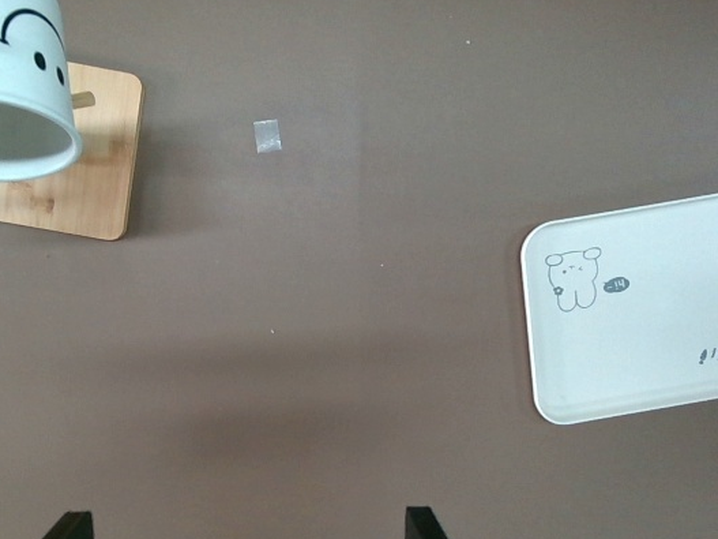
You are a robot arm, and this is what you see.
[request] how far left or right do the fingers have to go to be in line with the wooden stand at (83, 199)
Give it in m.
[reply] left: 0.188 m
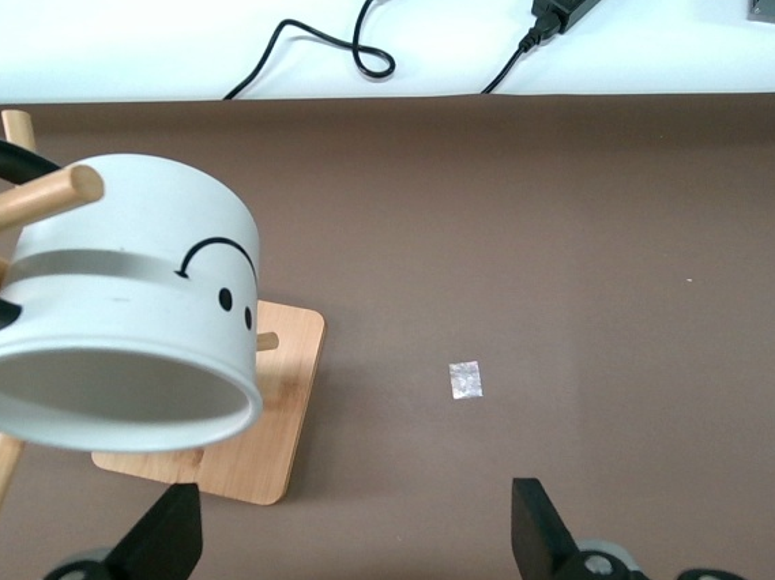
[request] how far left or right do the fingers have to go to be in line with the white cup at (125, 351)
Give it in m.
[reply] left: 0.067 m
